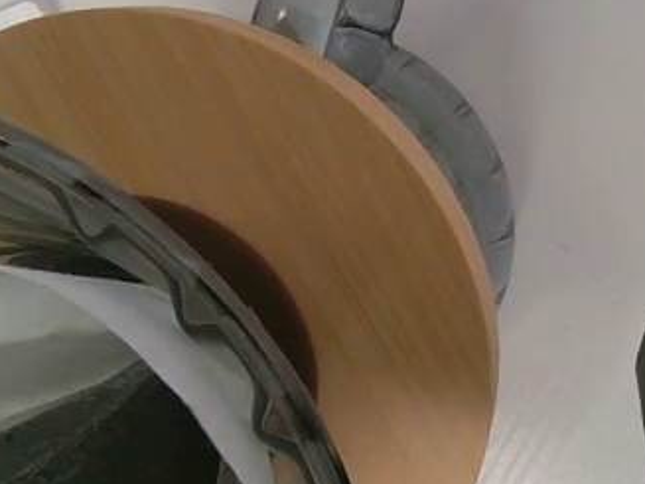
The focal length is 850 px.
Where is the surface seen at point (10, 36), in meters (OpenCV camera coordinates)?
(-0.049, -0.033, 0.144)

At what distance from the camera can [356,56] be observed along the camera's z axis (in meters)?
0.224

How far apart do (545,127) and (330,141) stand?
11.2cm

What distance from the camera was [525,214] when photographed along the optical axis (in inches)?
9.35

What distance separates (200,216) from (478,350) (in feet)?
0.167

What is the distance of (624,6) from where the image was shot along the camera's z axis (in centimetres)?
21.5

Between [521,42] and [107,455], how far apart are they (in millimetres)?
169

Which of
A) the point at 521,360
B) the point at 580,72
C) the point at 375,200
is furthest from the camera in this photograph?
the point at 521,360

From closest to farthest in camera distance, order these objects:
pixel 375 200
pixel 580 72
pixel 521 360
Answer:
pixel 375 200 → pixel 580 72 → pixel 521 360

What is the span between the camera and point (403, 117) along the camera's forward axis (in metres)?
0.229

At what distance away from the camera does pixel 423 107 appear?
0.227m

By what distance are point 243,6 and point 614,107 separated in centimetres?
10.7

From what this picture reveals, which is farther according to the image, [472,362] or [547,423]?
[547,423]

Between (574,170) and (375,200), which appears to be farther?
(574,170)

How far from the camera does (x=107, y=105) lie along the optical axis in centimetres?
14.3

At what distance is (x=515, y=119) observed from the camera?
23.2 centimetres

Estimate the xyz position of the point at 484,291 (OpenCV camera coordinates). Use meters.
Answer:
(0.027, 0.008, 0.141)

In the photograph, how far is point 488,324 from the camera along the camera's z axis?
14.2 centimetres

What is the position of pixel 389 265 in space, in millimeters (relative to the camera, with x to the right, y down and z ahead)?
(11, 4, 139)

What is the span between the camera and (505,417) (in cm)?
25.4

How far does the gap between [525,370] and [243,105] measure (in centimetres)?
14.5
